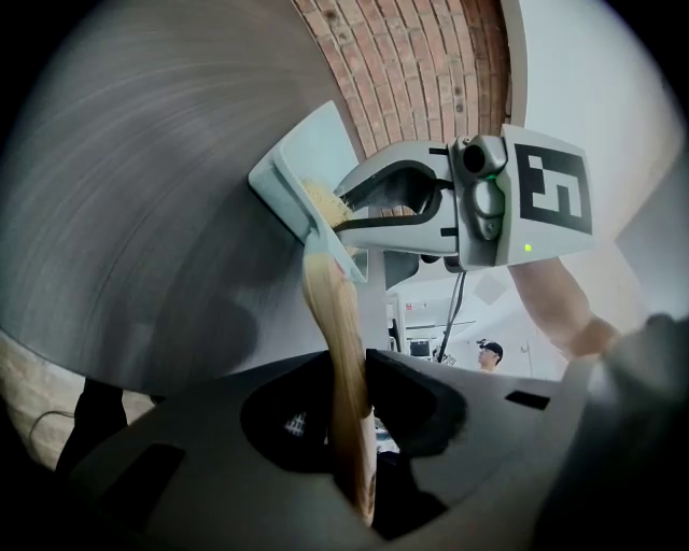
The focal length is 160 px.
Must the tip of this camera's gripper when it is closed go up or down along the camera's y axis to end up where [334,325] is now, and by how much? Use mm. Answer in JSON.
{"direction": "up", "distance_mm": 25}

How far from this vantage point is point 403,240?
0.376 ft

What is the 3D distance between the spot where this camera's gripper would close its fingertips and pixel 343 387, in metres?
0.03

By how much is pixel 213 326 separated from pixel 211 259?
0.099 feet

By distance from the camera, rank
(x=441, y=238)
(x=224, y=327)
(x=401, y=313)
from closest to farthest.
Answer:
(x=224, y=327) → (x=441, y=238) → (x=401, y=313)

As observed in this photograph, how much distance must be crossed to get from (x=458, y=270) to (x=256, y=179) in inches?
6.68

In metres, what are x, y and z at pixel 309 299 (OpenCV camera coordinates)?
(-0.022, 0.015, 0.095)

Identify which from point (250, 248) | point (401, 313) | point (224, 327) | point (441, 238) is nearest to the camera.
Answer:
point (224, 327)

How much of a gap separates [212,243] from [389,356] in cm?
10.7

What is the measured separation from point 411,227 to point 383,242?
0.02 m

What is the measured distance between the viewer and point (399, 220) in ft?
0.38

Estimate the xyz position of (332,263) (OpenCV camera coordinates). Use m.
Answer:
(-0.009, -0.007, 0.101)

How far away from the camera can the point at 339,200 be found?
0.12m

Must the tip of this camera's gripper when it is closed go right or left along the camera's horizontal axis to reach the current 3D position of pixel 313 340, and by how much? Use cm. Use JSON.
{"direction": "left", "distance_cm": 3.6}

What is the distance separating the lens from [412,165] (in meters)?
0.11

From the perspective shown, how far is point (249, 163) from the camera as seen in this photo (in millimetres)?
84

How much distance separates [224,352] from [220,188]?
0.265ft

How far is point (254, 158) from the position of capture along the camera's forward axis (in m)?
0.09

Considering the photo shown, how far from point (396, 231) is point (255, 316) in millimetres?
108

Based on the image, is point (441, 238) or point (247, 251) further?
point (441, 238)

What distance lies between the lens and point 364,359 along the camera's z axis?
9.1 cm

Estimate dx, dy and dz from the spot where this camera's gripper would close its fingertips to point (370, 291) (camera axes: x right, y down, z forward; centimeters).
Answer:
(4.8, -1.5, 26.0)

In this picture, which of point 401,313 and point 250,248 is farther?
point 401,313

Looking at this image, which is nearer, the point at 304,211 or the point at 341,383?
the point at 341,383

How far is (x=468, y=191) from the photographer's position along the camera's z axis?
9.0 cm

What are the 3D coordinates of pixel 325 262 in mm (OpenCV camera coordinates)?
(-13, -8, 100)

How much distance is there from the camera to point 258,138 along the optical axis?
9.0 cm
